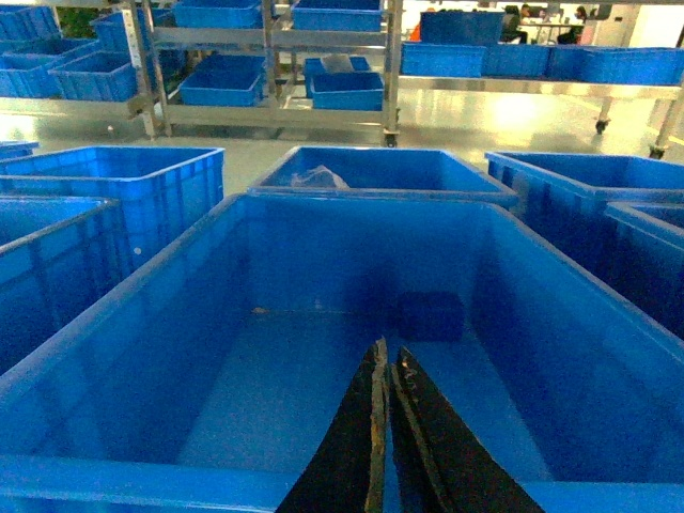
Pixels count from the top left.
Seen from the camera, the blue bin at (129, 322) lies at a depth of 255 millimetres.
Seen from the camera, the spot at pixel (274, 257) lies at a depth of 545 millimetres.
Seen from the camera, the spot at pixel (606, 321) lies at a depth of 272 millimetres.
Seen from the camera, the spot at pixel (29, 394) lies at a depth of 177 millimetres.
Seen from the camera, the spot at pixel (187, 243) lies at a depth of 352 millimetres.
